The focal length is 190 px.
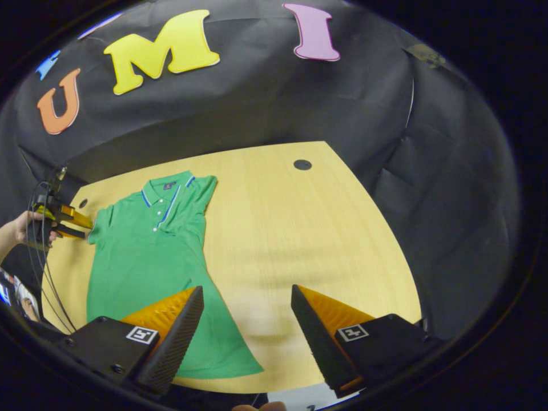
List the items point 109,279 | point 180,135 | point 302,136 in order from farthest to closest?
1. point 302,136
2. point 180,135
3. point 109,279

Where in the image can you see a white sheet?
[303, 399]

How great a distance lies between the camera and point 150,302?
237mm

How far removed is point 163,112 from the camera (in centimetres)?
41.8

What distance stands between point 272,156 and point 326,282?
448mm

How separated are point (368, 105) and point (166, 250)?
772 mm

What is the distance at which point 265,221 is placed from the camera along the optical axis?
38.8cm

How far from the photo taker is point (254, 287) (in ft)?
0.929

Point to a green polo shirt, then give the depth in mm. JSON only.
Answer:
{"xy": [149, 257], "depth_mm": 308}

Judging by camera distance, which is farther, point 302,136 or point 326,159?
point 302,136

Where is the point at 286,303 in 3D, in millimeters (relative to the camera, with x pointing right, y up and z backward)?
(27, -182, -263)

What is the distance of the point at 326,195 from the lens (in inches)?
17.50

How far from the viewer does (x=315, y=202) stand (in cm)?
42.9

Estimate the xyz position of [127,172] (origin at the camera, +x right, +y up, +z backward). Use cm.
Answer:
(-58.3, 16.3, -55.6)

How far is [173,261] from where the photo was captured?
0.307 m

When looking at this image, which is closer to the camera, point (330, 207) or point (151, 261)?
point (151, 261)

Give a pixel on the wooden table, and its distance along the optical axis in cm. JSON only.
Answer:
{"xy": [309, 240], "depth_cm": 35.3}

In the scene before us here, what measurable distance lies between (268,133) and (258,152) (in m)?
0.086

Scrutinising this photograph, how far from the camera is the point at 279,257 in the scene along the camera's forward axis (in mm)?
328

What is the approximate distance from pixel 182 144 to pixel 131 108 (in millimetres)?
242
